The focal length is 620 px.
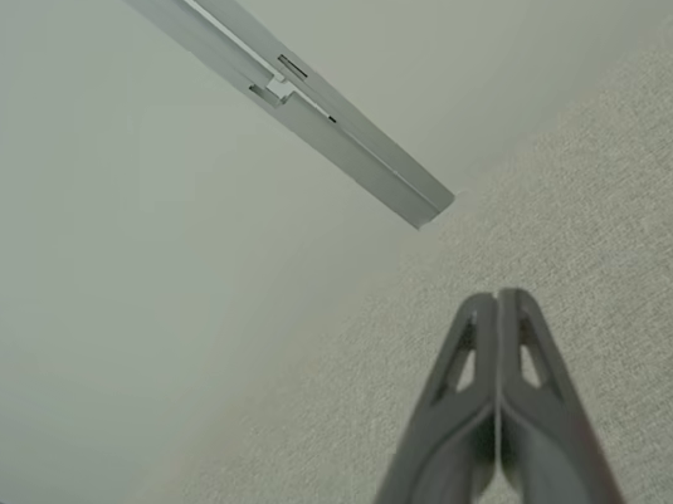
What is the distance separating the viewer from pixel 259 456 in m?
0.442

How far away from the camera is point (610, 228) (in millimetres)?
266

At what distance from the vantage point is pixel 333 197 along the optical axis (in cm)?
82.3

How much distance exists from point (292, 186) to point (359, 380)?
1.553ft

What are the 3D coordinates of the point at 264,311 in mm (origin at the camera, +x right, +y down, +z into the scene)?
(-100, 87, 952)

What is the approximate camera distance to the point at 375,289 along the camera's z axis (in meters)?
0.466

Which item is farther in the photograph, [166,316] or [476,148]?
[166,316]

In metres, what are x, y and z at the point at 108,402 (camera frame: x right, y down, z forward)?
(-0.364, 0.249, 1.113)

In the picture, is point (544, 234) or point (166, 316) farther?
point (166, 316)

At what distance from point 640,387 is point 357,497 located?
0.160 meters

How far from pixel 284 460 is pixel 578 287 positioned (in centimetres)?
23.0

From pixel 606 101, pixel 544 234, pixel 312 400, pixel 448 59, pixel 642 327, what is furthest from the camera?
pixel 448 59

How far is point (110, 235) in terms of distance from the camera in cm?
91.0

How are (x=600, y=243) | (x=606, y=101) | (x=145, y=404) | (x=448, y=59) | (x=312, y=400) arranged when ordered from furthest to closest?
(x=145, y=404)
(x=448, y=59)
(x=312, y=400)
(x=606, y=101)
(x=600, y=243)

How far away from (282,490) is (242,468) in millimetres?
81

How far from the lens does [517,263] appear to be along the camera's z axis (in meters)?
0.312

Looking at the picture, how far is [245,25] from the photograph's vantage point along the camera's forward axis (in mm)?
713

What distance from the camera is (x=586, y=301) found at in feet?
0.818

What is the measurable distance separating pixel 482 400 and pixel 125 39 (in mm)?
758

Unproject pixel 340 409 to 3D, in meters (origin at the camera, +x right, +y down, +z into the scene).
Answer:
(0.003, 0.096, 0.383)

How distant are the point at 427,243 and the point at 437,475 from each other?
38.2cm

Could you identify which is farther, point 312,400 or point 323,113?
point 323,113

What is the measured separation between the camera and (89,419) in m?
1.142
